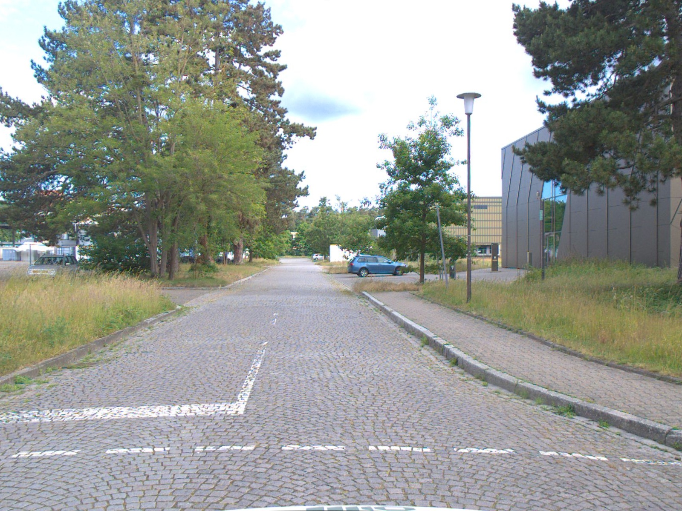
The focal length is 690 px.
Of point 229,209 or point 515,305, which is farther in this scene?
point 229,209

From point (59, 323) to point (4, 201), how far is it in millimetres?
32012

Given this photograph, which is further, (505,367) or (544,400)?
(505,367)

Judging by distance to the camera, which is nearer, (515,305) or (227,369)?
(227,369)

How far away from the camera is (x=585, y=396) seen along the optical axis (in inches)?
300

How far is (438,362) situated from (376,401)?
11.7ft

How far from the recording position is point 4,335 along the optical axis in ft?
32.9

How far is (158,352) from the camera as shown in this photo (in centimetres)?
1115

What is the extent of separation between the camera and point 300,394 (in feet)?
25.0

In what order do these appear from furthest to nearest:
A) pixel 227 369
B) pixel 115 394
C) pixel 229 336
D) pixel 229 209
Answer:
1. pixel 229 209
2. pixel 229 336
3. pixel 227 369
4. pixel 115 394

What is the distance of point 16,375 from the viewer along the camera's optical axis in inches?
351

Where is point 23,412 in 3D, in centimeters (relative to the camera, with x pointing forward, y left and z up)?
(694, 323, -152)

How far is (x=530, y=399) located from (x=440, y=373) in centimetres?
176

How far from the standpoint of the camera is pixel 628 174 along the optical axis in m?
17.1

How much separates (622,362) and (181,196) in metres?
25.6

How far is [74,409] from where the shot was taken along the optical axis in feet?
23.1

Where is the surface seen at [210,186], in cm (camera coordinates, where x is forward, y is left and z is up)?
(3237, 618, 312)

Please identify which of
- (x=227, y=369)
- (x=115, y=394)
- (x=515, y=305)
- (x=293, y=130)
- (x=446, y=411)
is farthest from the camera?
(x=293, y=130)

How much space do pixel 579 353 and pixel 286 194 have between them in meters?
55.9

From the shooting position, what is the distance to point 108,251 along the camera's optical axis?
111 ft

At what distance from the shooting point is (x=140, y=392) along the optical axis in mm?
7878

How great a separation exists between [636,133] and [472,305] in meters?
7.36

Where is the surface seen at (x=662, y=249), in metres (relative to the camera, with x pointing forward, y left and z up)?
(33.64, -15.52, 0.27)
